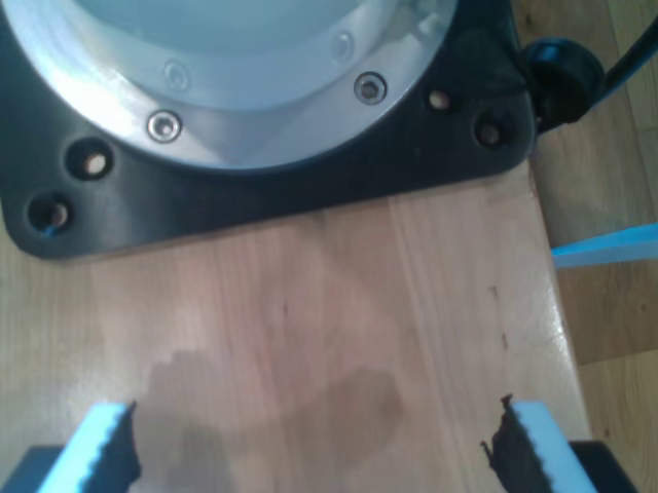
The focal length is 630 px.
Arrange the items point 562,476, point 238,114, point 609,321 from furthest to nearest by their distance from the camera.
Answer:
1. point 609,321
2. point 238,114
3. point 562,476

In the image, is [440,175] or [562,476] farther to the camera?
[440,175]

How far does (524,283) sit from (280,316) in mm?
71

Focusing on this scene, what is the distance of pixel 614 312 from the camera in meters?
0.951

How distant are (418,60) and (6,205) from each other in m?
0.114

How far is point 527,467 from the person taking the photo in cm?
11.1

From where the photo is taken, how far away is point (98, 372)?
17.2 cm

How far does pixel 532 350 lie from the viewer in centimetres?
18.0

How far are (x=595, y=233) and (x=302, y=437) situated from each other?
91.0 centimetres

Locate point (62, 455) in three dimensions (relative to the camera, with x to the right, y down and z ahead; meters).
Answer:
(-0.045, 0.035, 0.107)

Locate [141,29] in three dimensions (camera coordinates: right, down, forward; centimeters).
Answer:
(-2.9, -3.4, 9.8)

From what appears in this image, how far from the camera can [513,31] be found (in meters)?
0.176

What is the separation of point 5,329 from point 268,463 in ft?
0.262

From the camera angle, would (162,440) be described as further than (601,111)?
No

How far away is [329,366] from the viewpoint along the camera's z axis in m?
0.176

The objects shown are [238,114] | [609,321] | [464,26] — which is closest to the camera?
[238,114]

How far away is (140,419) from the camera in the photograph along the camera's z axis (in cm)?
17.2

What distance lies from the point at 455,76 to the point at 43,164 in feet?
0.364

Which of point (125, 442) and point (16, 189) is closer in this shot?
point (125, 442)

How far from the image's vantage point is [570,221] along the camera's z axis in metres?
0.978

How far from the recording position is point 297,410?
17.5cm

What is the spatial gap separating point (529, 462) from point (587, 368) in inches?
35.92

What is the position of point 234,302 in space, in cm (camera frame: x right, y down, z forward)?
(-2.7, 1.4, 17.5)
